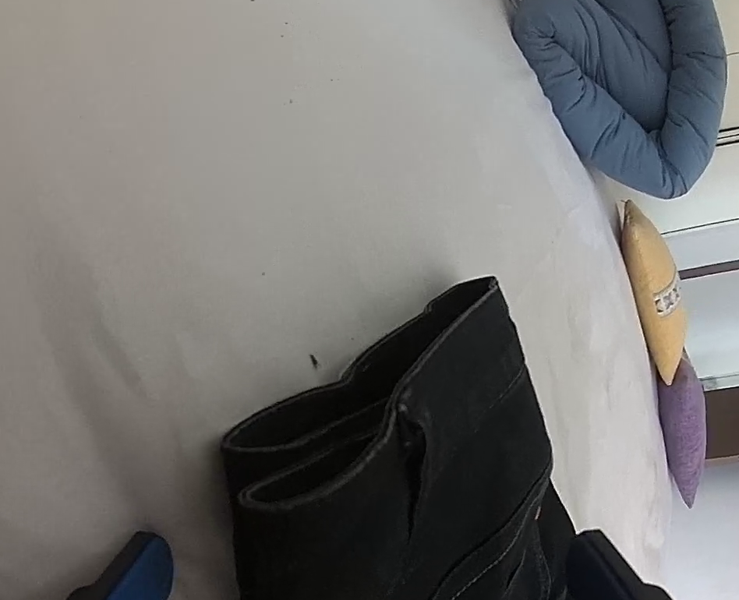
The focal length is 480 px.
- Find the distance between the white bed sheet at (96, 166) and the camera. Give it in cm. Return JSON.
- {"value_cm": 11.7}
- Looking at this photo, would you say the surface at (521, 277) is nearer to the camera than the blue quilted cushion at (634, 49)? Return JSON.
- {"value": true}
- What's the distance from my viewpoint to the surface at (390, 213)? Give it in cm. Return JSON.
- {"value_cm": 22.9}
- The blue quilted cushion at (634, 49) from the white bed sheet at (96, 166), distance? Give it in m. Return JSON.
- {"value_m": 0.957}
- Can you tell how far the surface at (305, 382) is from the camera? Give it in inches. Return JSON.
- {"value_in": 6.2}
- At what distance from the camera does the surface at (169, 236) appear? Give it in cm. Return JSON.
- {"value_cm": 13.2}
